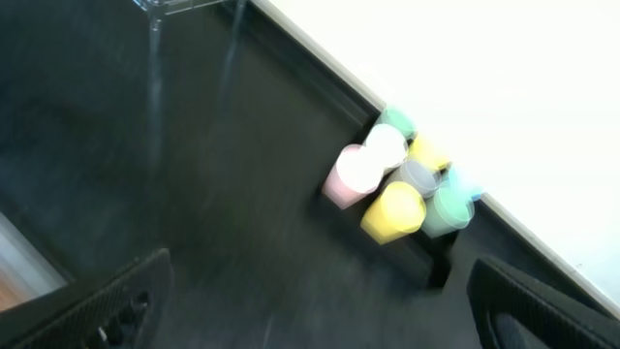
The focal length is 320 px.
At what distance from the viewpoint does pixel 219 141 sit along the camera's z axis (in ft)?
1.74

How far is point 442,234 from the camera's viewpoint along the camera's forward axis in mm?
541

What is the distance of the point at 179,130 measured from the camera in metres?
0.51

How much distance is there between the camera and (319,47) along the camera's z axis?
706 mm

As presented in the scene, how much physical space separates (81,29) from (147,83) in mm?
156

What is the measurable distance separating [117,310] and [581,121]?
64.5 cm

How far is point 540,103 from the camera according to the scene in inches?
19.93

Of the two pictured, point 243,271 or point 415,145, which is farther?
point 415,145

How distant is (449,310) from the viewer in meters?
0.52

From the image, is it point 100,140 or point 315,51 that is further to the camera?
point 315,51

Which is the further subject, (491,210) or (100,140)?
(491,210)

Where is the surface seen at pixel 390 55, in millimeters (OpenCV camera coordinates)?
(175, -238, 624)

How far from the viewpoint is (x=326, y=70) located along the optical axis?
0.72 meters

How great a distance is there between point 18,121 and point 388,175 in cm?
57.1

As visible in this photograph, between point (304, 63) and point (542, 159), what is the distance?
20.19 inches

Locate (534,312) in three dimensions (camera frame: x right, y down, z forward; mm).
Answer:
(53, 31, 71)

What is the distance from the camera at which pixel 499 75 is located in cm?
52.6

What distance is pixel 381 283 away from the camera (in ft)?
1.64

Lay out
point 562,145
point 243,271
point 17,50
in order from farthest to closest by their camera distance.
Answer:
point 562,145 > point 17,50 > point 243,271

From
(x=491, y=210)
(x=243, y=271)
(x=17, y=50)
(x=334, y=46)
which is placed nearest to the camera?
(x=243, y=271)

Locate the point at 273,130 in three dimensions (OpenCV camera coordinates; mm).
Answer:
(-55, -84, 590)

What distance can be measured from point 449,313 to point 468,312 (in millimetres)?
45

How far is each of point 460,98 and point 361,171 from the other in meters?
0.25
